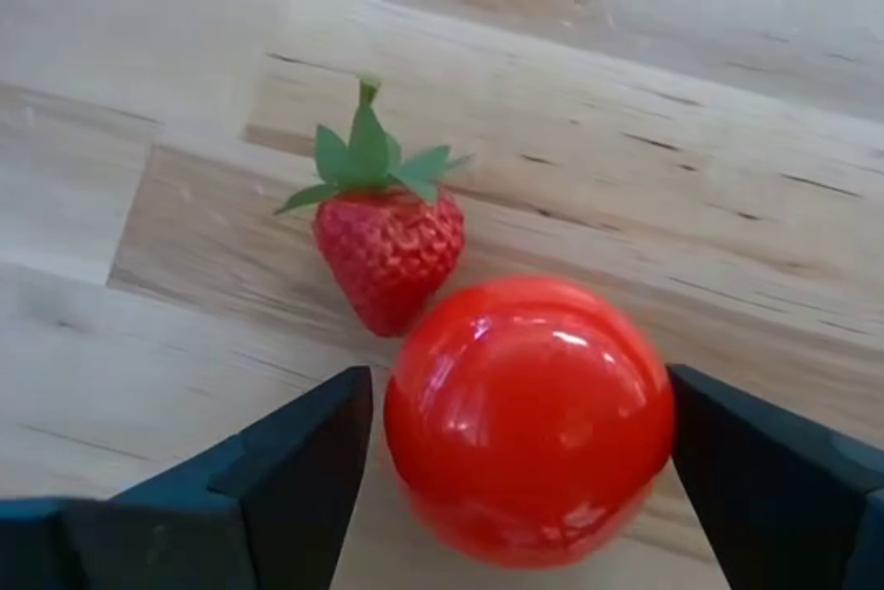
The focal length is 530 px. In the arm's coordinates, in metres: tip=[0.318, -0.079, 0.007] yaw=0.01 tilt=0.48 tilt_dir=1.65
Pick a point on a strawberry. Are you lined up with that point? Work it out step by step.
Strawberry: pixel (385, 238)
Where the gripper would land: (523, 387)
Gap right in the image ~ -0.027 m
Gap up in the image ~ 0.028 m
Image right, in the arm's axes = (cos(yaw), sin(yaw)) = (cos(0.01), sin(0.01)) = (1.000, 0.010)
Image up, in the arm's axes = (-sin(yaw), cos(yaw)) = (-0.010, 1.000)
Move = gap right * image right + gap up * image up = -0.027 * (1.000, 0.010) + 0.028 * (-0.010, 1.000) = (-0.027, 0.028) m
Target = tip + move = (0.318, -0.079) + (-0.027, 0.028) = (0.291, -0.051) m
Distance to move = sqrt((-0.027)**2 + 0.028**2) = 0.039 m
Lined up (within 0.02 m)? 0.039 >= 0.02, so no
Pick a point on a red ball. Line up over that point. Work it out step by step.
Red ball: pixel (526, 417)
Where the gripper would land: (523, 387)
Gap right in the image ~ -0.001 m
Gap up in the image ~ -0.004 m
Image right, in the arm's axes = (cos(yaw), sin(yaw)) = (cos(0.01), sin(0.01)) = (1.000, 0.010)
Image up, in the arm's axes = (-sin(yaw), cos(yaw)) = (-0.010, 1.000)
Move = gap right * image right + gap up * image up = -0.001 * (1.000, 0.010) + (-0.004) * (-0.010, 1.000) = (-0.001, -0.004) m
Target = tip + move = (0.318, -0.079) + (-0.001, -0.004) = (0.317, -0.083) m
Distance to move = sqrt((-0.001)**2 + (-0.004)**2) = 0.004 m
Already lined up (within 0.02 m)? 0.004 < 0.02, so yes
